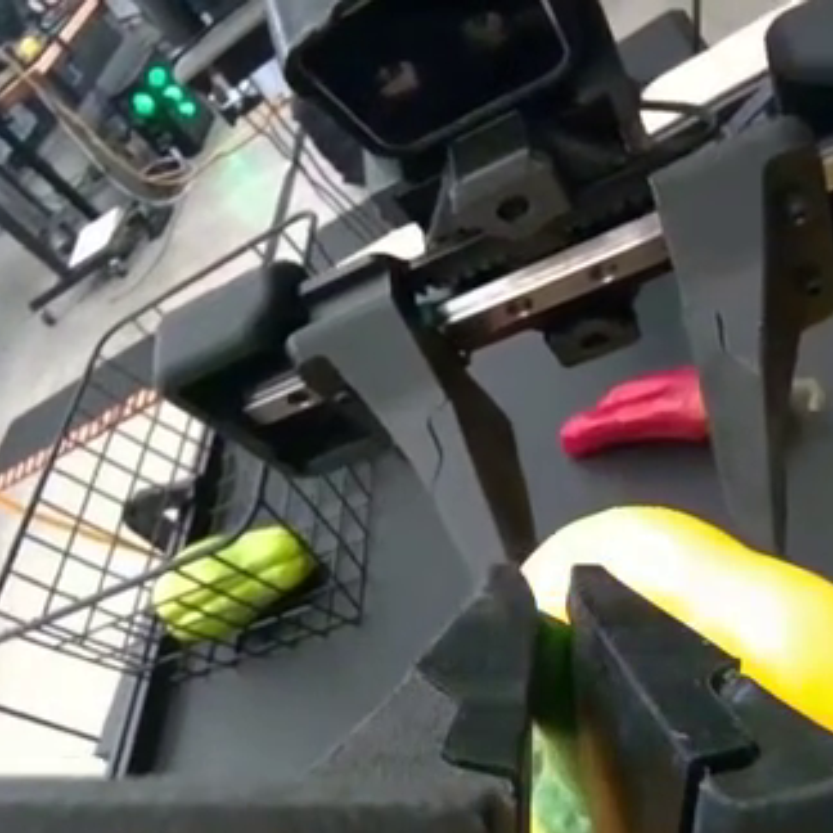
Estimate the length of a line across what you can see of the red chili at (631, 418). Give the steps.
Physical span ≈ 3.2 cm
Endpoints: (627, 381), (635, 442)
Span in pixels = sqrt((635 - 627)^2 + (442 - 381)^2) = 62 px
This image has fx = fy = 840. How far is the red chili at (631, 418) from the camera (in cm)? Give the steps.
Depth = focal length * physical span / span in pixels = 840 * 3.2 / 62 = 43.4 cm
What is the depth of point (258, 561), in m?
0.513
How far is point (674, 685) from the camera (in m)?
0.071
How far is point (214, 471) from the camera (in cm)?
68.1
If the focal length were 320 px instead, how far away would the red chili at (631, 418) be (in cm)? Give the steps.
Depth = focal length * physical span / span in pixels = 320 * 3.2 / 62 = 16.5 cm
